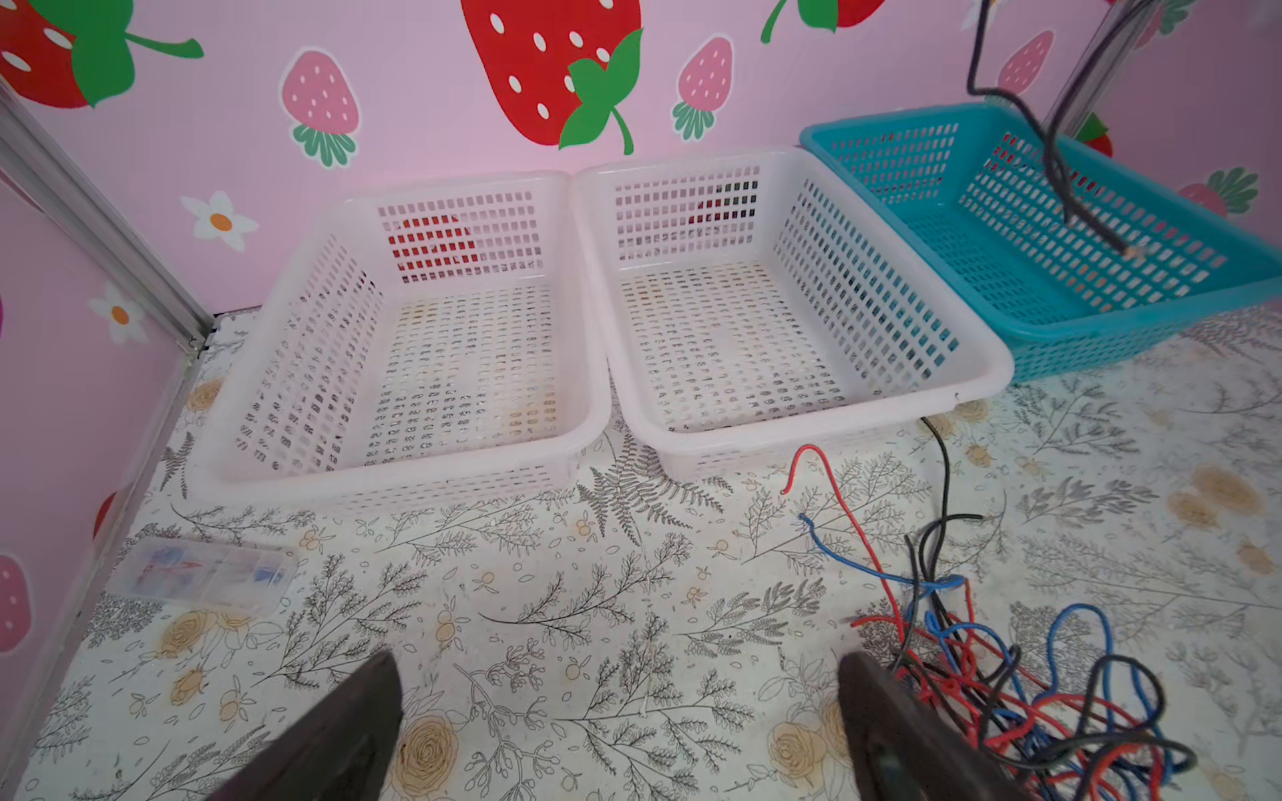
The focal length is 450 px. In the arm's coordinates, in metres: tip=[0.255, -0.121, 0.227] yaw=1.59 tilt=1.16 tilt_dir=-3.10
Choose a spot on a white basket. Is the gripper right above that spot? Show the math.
White basket: pixel (785, 332)
Spot straight below the gripper: (636, 771)
Error right in the image ≈ 0.163 m
Error up in the image ≈ 0.337 m
Image right, in the arm's axes = (cos(yaw), sin(yaw)) = (cos(1.59), sin(1.59)) = (-0.019, 1.000)
Image up, in the arm's axes = (-sin(yaw), cos(yaw)) = (-1.000, -0.019)
Move = error right × image right + error up × image up = 0.163 × (-0.019, 1.000) + 0.337 × (-1.000, -0.019) = (-0.340, 0.157) m
Target = tip + move = (0.255, -0.121) + (-0.340, 0.157) = (-0.085, 0.036) m
Distance to move = √((-0.340)² + 0.157²) = 0.374 m
Lined up (within 0.02 m)? 0.374 ≥ 0.02, so no
